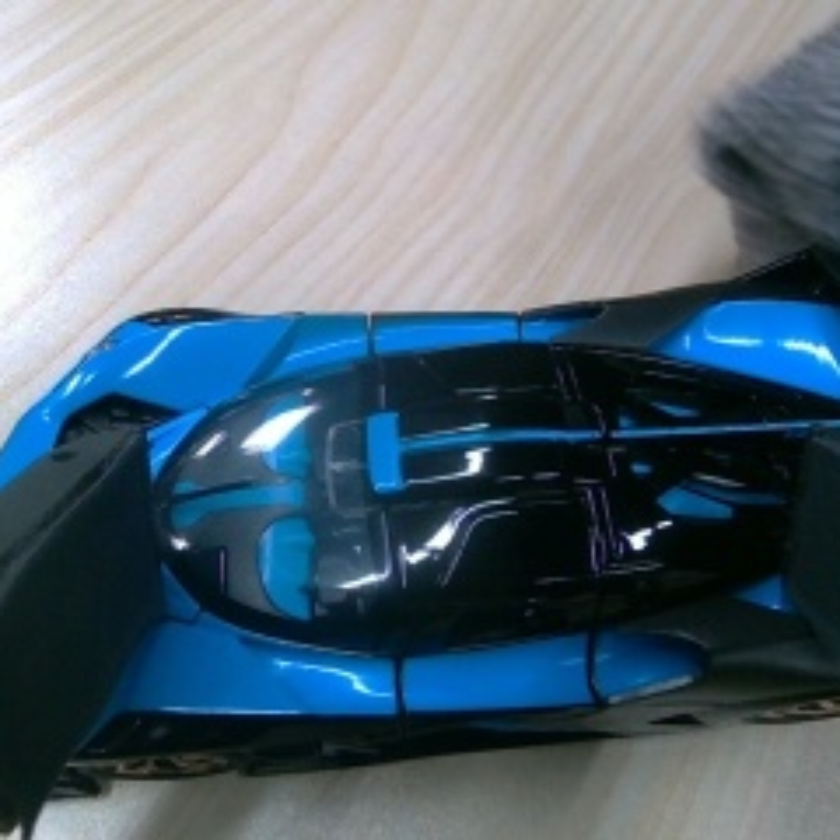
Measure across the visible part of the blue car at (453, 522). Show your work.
Physical size ~ 6.5 cm
Opposite edges: (436, 316), (472, 748)
Size in pixels = sqrt((472 - 436)**2 + (748 - 316)**2) = 433 px
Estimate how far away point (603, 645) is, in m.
0.097
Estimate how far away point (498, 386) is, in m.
0.105
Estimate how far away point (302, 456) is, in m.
0.108
